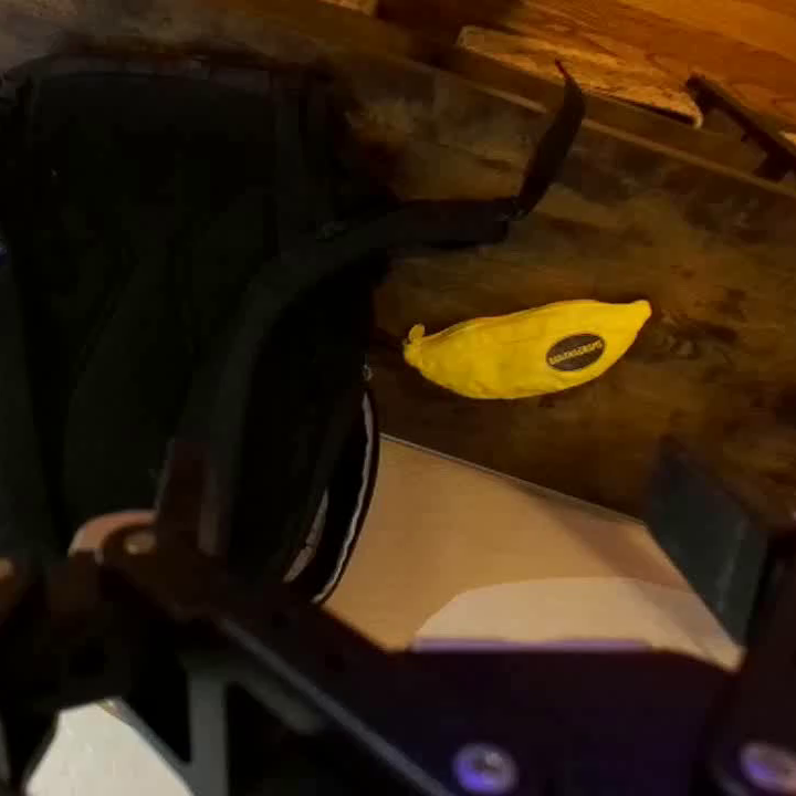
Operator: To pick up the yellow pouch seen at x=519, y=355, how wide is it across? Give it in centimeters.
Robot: 7.5 centimeters.
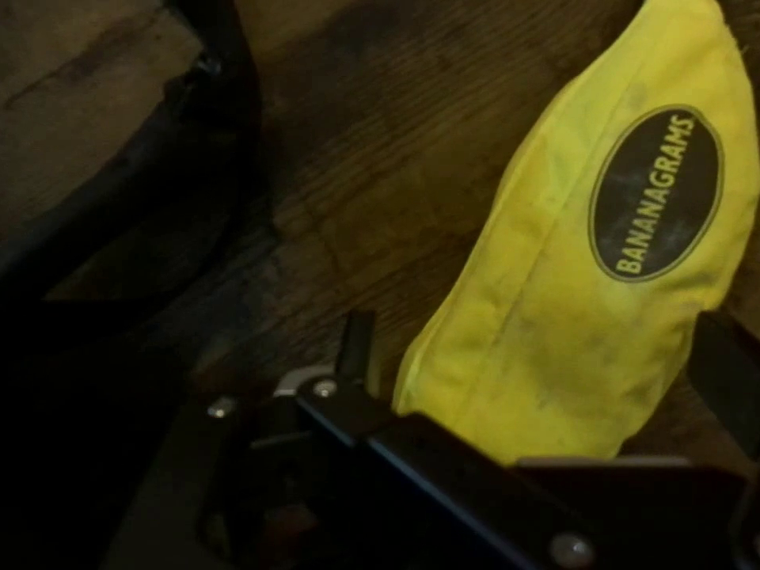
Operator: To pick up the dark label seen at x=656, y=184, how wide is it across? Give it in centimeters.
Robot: 3.4 centimeters.
